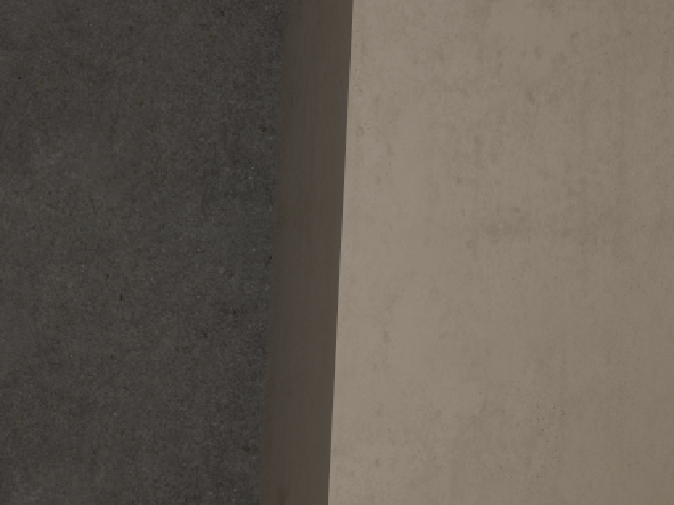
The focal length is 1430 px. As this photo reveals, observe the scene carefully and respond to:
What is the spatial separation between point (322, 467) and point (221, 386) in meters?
0.75

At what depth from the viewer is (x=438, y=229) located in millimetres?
3802

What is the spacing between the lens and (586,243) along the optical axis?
3.92 m

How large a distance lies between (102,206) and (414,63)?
1143 mm

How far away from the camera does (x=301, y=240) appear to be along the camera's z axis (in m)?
4.14

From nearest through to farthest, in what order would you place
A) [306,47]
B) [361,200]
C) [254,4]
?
[361,200] → [306,47] → [254,4]

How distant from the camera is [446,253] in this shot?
12.5 ft

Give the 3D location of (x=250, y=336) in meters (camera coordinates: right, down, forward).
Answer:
(-0.27, 0.26, 4.48)

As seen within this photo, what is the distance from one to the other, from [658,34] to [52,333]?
1.99 metres

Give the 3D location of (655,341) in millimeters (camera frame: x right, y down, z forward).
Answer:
(896, 252, 3978)

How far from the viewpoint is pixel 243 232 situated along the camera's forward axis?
4.48 metres

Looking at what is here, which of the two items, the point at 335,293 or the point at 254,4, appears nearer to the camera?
the point at 335,293

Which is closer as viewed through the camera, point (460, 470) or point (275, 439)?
point (460, 470)

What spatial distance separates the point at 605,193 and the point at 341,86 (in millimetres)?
798

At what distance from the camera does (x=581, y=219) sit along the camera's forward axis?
391 centimetres

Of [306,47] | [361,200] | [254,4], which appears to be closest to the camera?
[361,200]

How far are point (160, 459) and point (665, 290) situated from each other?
63.4 inches

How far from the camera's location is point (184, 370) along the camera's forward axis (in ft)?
14.5

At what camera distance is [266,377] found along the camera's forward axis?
4.49 metres

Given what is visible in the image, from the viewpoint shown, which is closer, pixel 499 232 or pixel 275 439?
pixel 499 232

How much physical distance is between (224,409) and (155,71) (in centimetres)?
106

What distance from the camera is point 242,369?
4.48 m

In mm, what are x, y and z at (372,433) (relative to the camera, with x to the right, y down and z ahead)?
(94, 473, 3758)
